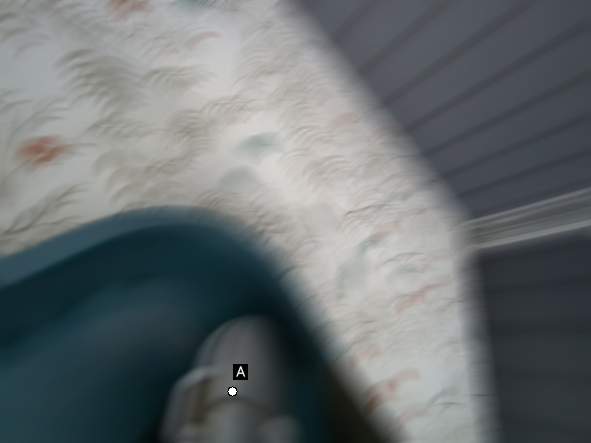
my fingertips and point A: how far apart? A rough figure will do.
25 mm

